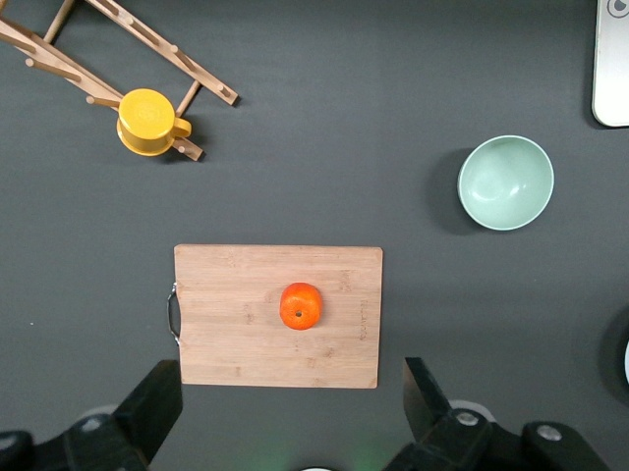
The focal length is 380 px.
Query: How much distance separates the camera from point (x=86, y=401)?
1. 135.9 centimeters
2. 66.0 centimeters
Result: 2
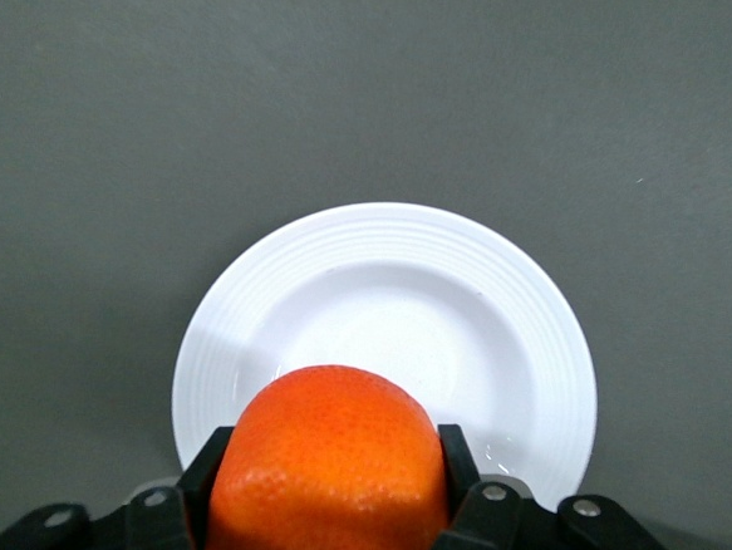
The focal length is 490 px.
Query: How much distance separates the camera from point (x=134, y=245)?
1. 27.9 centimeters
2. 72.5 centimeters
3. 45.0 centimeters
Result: 1
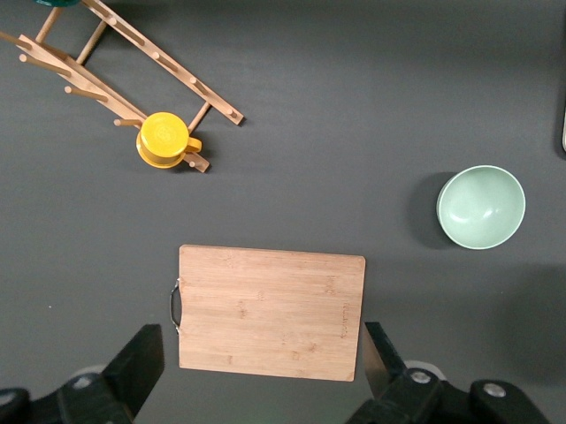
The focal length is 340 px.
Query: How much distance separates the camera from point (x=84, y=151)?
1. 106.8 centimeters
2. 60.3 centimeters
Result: 2
